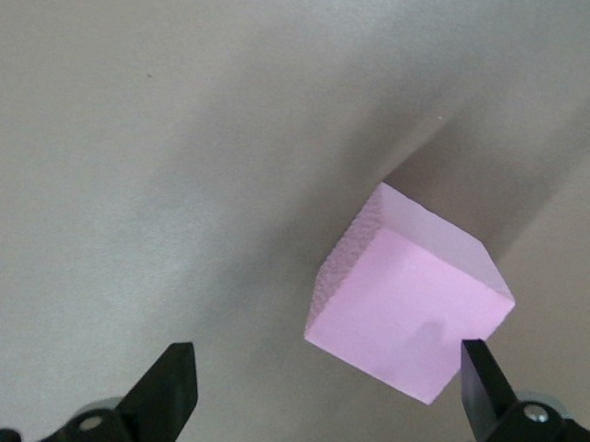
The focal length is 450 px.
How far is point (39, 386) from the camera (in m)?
0.266
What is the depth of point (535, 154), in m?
0.217
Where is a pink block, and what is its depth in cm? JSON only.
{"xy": [407, 286], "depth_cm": 17.4}
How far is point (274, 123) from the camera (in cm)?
21.6
